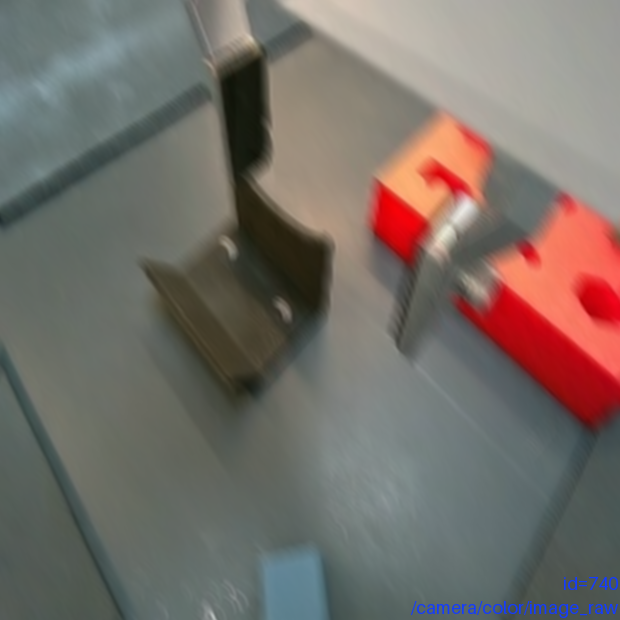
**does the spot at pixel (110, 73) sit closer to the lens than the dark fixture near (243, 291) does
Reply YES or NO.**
NO

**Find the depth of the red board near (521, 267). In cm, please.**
That's 30.6cm.

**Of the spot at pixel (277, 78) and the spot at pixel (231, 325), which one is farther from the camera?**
My answer is the spot at pixel (277, 78).

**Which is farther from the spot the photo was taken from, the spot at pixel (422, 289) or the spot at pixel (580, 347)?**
That would be the spot at pixel (580, 347).

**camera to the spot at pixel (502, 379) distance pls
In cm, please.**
It's roughly 31.9cm from the lens.

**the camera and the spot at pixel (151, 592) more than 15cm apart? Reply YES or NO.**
YES

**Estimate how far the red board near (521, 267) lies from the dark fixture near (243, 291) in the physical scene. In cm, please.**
Estimated: 23.6cm.

